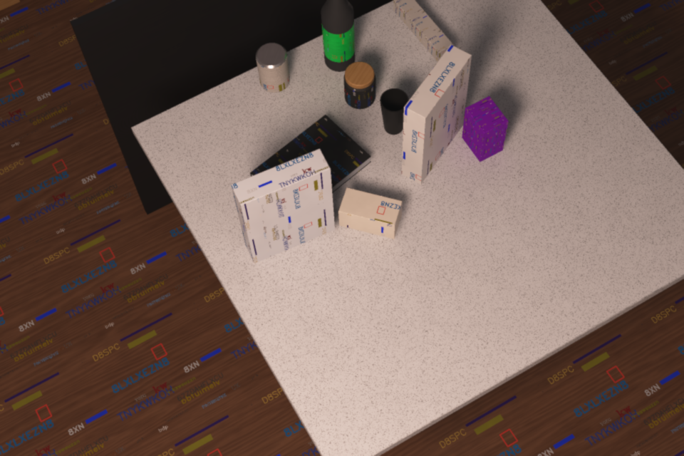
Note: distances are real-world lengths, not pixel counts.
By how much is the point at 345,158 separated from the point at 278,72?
0.869ft

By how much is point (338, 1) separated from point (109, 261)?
1.337 m

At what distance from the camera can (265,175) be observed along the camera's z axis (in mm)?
2279

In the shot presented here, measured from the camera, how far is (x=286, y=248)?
249.8 cm

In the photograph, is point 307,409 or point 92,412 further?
point 92,412

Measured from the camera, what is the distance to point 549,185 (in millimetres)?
2564

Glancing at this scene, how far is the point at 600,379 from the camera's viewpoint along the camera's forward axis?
3243 mm

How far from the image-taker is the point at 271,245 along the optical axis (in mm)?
2456

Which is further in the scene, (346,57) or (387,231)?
(346,57)

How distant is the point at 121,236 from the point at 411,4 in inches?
50.53

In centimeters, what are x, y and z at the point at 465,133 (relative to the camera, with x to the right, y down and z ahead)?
(28.9, -22.1, 259.4)

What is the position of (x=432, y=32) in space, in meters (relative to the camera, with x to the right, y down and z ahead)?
(0.223, -0.480, 2.721)

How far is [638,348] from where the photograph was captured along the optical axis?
10.775ft

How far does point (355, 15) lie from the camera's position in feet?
10.695

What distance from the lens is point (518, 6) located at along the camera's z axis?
2803mm

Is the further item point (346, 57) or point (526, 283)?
point (346, 57)

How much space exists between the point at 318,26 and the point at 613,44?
3.782 ft
